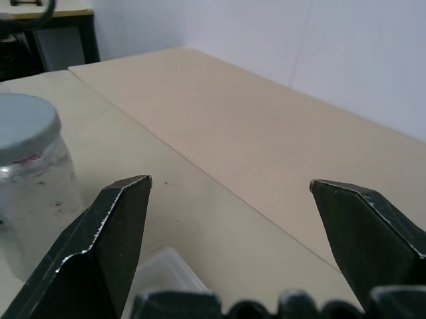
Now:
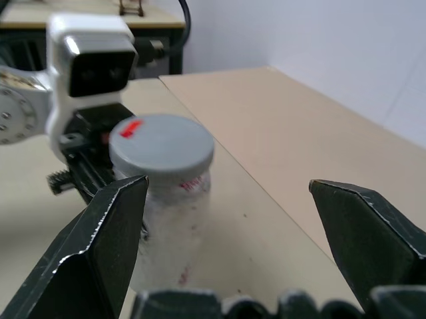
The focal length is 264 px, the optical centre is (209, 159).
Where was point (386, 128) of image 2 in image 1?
[293, 89]
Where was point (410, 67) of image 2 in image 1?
[302, 31]
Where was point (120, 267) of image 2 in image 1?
on the gripper
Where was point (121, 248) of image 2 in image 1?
on the gripper
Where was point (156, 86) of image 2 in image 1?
[66, 77]
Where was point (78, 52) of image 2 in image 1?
out of view
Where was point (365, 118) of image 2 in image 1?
[275, 83]
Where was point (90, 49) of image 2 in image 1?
out of view
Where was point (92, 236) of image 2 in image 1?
on the gripper
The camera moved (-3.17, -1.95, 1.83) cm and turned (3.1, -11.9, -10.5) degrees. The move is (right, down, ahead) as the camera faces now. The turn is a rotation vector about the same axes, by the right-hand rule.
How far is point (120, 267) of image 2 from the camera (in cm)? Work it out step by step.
Same point in image 1: it moves with the camera, so can't triangulate
Depth ≈ 7.3 cm
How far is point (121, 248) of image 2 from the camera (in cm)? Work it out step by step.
Same point in image 1: it moves with the camera, so can't triangulate
Depth ≈ 7.4 cm
